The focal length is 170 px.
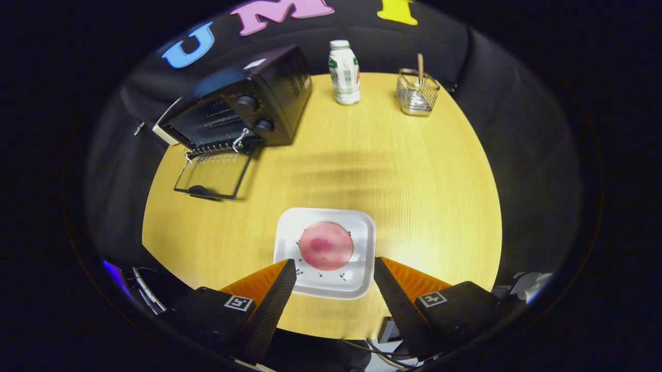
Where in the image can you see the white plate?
(362, 232)

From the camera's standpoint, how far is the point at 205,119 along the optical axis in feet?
1.191

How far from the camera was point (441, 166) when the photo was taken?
0.859 feet

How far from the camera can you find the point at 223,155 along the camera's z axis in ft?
1.144

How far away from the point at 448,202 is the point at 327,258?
0.726ft

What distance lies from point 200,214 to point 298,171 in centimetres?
28.0

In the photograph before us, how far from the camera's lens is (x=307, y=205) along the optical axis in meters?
0.275

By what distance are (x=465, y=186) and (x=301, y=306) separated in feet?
1.227

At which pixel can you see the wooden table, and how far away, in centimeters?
(414,170), 26.8 centimeters

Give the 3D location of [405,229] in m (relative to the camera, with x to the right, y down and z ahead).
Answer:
(0.106, 0.065, 0.238)

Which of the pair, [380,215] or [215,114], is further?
[215,114]

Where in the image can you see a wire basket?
(417, 93)

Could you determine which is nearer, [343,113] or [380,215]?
[380,215]

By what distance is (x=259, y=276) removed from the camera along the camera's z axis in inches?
4.14

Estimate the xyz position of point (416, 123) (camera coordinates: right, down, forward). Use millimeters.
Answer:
(171, -170, 303)

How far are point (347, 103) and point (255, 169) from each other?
0.267 meters

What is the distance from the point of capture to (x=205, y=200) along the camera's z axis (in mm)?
319

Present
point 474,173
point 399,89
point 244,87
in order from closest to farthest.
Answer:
1. point 244,87
2. point 474,173
3. point 399,89

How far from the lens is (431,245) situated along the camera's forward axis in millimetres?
222

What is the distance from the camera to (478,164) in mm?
250
